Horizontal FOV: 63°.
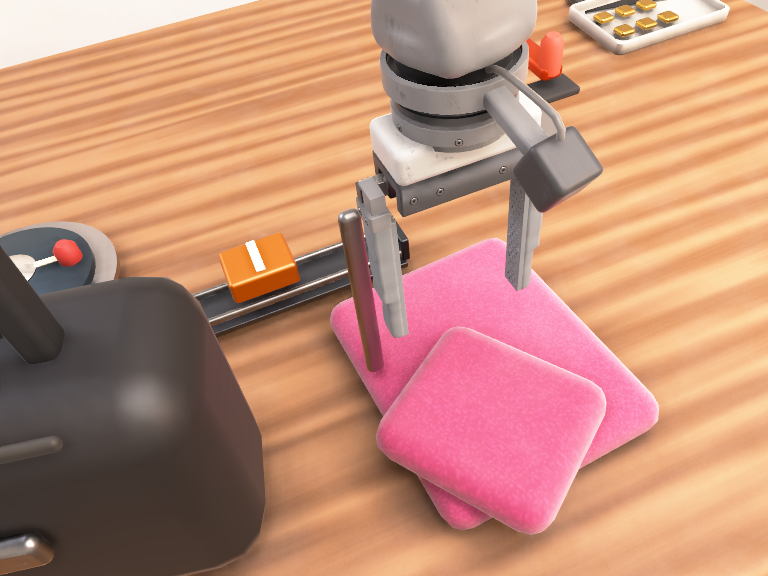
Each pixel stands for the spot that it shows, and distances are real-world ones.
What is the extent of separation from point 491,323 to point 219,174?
0.39m

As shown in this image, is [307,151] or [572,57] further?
[572,57]

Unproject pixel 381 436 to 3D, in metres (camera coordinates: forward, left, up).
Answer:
(0.424, 0.002, -0.100)

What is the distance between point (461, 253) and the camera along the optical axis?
0.56 m

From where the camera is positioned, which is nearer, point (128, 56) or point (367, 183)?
point (367, 183)

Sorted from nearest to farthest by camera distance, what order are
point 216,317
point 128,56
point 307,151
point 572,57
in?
point 216,317 < point 307,151 < point 572,57 < point 128,56

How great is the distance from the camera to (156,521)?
33.7cm

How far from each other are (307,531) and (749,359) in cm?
36.7

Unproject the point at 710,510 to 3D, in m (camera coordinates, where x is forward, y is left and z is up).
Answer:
(0.423, -0.220, -0.150)

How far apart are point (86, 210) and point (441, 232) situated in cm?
40.1

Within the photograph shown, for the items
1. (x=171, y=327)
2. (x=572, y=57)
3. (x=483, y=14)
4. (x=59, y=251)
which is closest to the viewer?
(x=483, y=14)

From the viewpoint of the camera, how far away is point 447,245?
61.5cm

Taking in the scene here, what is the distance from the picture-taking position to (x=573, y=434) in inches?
15.98

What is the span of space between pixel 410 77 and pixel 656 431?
0.33 m

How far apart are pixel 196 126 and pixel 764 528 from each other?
0.72 m

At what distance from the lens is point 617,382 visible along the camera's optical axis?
0.46 meters

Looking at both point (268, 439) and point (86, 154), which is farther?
point (86, 154)

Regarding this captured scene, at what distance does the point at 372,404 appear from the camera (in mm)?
502

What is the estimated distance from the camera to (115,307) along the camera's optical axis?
1.060 feet

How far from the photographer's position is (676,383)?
1.606 ft

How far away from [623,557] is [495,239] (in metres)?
0.28

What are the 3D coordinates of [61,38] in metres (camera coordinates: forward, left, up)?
(1.347, 0.693, 0.536)

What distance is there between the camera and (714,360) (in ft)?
1.64
